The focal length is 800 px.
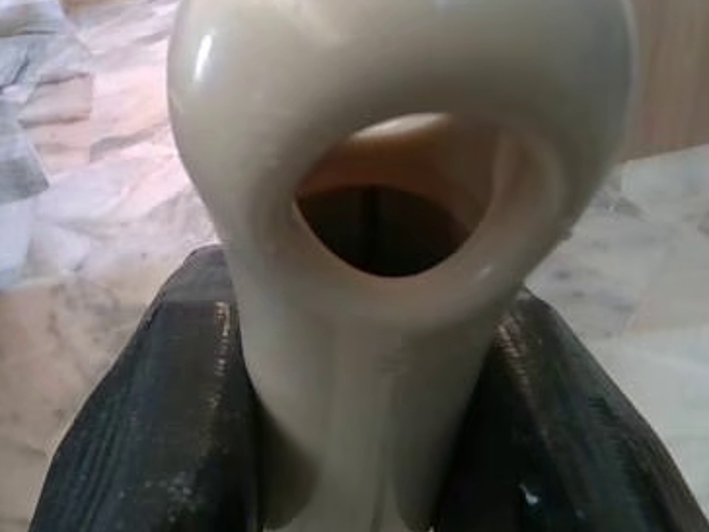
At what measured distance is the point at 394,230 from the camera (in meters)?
0.064

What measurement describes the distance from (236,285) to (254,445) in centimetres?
1.4

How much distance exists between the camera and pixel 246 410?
0.219 feet

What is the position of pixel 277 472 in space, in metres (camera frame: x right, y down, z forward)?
(-0.007, 0.019, 0.074)

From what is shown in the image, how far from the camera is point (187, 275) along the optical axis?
8.5cm

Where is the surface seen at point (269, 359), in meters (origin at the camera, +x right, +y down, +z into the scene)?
(-0.007, 0.007, 0.064)

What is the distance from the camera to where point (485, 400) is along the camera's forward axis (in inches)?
2.77

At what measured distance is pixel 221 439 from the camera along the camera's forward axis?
0.204ft

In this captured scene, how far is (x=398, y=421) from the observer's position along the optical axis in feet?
0.219

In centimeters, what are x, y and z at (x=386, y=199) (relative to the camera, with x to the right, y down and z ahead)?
(0.2, -0.5, 6.3)

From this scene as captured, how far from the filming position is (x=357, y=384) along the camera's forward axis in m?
0.063

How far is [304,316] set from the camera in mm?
59

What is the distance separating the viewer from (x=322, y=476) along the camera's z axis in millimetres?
73
